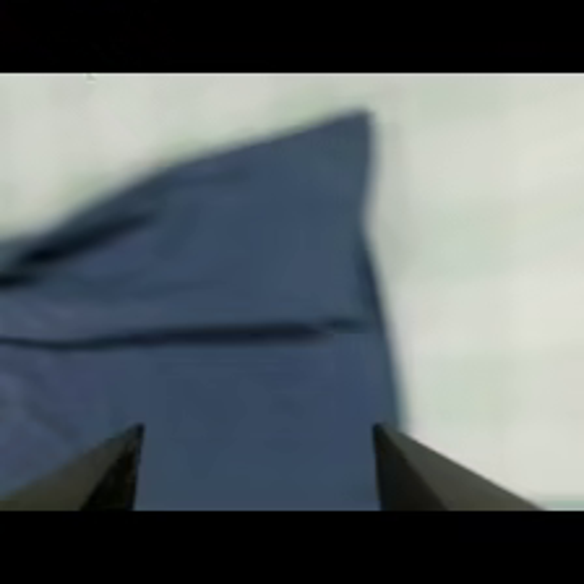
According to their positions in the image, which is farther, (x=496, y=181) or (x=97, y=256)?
(x=97, y=256)

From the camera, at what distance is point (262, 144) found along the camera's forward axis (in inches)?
13.08

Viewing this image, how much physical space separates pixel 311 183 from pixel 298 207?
1.4 cm

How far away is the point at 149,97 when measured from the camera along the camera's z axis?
1.179ft

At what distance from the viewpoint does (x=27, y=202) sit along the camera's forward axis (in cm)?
41.6

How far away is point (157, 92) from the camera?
1.169ft

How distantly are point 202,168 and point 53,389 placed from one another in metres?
0.200

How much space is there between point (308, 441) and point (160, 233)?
0.156 meters

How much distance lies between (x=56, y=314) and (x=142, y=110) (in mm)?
154

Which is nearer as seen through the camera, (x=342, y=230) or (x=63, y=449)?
(x=342, y=230)

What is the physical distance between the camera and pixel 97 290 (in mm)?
403

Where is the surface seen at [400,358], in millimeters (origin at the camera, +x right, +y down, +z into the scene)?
(79, 18, 322)

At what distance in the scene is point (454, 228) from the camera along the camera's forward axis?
297mm

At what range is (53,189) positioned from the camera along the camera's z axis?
1.327 feet

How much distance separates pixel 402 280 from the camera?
31.5cm

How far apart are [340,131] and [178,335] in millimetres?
158

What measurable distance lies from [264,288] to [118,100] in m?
0.150

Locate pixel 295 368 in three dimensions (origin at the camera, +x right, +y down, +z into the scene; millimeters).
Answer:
(25, 26, 349)

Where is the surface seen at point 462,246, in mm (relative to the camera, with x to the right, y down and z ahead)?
(104, -39, 297)

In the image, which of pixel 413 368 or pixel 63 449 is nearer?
pixel 413 368

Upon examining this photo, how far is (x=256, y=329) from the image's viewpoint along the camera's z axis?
1.165 feet
